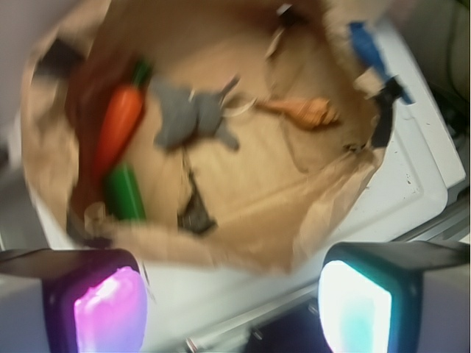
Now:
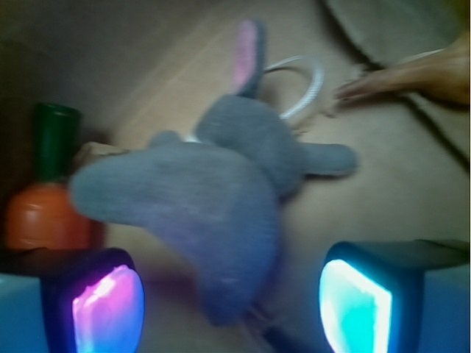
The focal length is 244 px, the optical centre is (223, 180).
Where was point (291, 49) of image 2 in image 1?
[248, 76]
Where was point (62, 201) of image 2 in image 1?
[135, 99]
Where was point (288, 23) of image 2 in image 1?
[253, 64]
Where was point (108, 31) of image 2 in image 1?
[176, 35]
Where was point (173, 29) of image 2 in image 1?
[205, 44]
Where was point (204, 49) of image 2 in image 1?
[214, 60]
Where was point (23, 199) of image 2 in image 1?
[121, 92]
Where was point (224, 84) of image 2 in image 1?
[215, 80]
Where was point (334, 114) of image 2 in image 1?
[251, 110]
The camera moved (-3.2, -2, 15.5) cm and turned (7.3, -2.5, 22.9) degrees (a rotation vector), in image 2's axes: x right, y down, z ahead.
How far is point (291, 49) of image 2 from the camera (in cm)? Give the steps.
In image 1: (248, 76)
Lens distortion: small
Corrected for the turn = (248, 76) rotated by (-7.3, 2.5, -22.9) degrees = (222, 107)
Shift in x = 222 - 291 = -69 px
Pixels from centre = 222 - 223 = -1 px
Depth = (focal length * move right - pixels from centre * move ahead) / shift = (244 * (-3.2) - (-1) * 15.5) / (-69) = (-780.8 - (-15.5)) / (-69) = -765.3 / (-69) = 11.1 cm
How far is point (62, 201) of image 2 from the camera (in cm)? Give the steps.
In image 1: (135, 99)
Lens distortion: too large to triangulate
Estimated depth ≈ 9.0 cm
